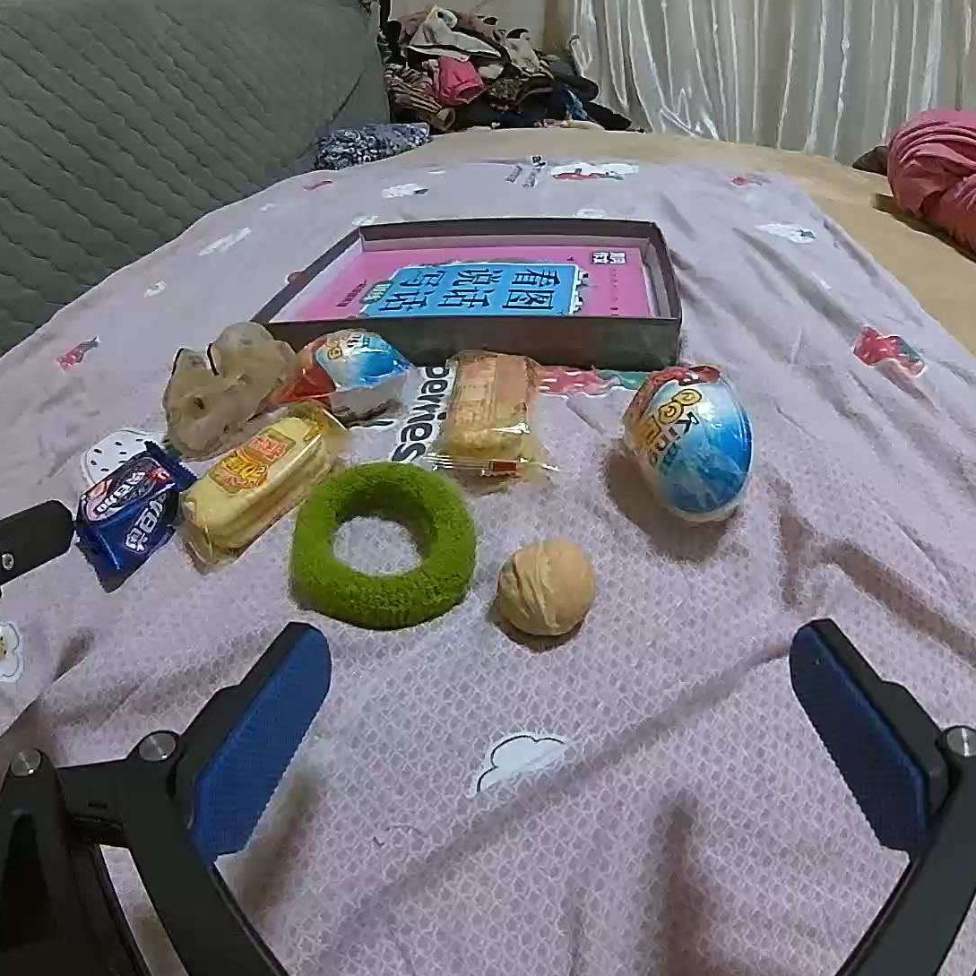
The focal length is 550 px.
Suppose a hand passes sideways just in front of the lens, blocking the yellow cake packet near (259, 486) earlier than the walnut. From which side, right or left, did it enter? Left
A tight bounding box around the walnut must grow to also include the yellow cake packet near (259, 486). Which side edge has to be pushed outward, the right or left one? Left
First claim: the blue Oreo packet near (129, 522) is closer to the camera than the pink book. Second claim: the pink book is closer to the camera than the blue Oreo packet near (129, 522). Which should be accepted, the second claim or the first claim? The first claim
In a horizontally flipped copy of this photo, which side would the pink book be on compared with the blue Oreo packet near (129, 522), left or right? Left
Which way, right or left, should the view swing so the shot moves off the beige scrunchie and onto the pink book? Right
If the two objects were slid sideways until they lined up along the camera's line of sight, which would be blocked from view, the walnut or the beige scrunchie? The beige scrunchie
